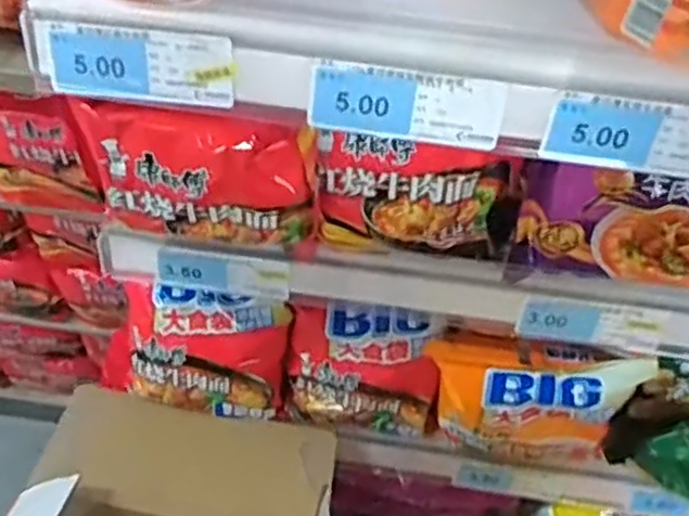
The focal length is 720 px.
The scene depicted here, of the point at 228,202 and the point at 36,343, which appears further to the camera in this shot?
the point at 36,343

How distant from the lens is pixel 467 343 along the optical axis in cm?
56.8

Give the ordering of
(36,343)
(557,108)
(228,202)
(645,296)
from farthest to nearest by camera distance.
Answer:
(36,343), (645,296), (228,202), (557,108)

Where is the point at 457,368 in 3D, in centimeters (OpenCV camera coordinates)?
(8.7, 8.5, 56.1)

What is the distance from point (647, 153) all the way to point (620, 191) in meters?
0.077

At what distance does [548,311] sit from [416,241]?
0.114m

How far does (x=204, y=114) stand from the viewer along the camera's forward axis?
15.25 inches

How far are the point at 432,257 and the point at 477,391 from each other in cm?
12.7

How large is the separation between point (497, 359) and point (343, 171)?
0.653ft

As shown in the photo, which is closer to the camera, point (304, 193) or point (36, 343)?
point (304, 193)

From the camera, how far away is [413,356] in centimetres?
59.7

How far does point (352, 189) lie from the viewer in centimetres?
45.8

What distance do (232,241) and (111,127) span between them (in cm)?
11.7

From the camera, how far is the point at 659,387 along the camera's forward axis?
624mm

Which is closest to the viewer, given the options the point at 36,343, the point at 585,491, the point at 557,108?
the point at 557,108

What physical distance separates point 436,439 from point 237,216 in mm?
329

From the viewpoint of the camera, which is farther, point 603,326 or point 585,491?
point 585,491

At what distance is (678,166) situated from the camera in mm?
377

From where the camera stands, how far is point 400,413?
0.638m

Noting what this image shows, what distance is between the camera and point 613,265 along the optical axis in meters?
0.481

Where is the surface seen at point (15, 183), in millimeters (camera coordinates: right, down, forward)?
(-352, -80, 763)

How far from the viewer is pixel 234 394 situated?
0.630 m

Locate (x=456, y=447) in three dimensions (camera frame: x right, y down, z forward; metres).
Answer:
(0.101, 0.172, 0.661)
